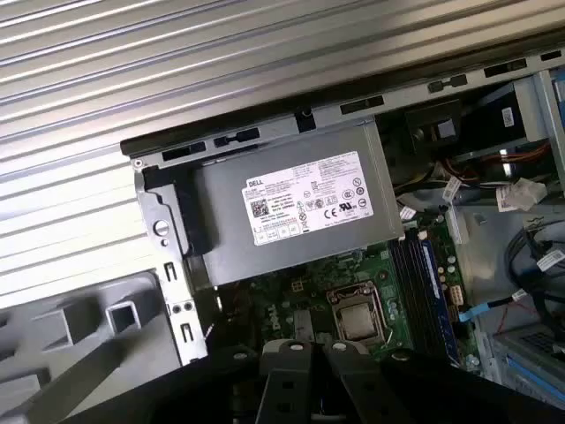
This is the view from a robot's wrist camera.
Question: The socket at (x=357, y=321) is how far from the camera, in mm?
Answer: 363 mm

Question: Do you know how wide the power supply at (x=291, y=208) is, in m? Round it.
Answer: 0.08 m

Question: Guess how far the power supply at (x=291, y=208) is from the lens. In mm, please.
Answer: 223 mm

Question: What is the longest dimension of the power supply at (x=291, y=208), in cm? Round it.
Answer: 12 cm

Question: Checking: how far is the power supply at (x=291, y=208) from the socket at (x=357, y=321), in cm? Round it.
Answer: 19 cm

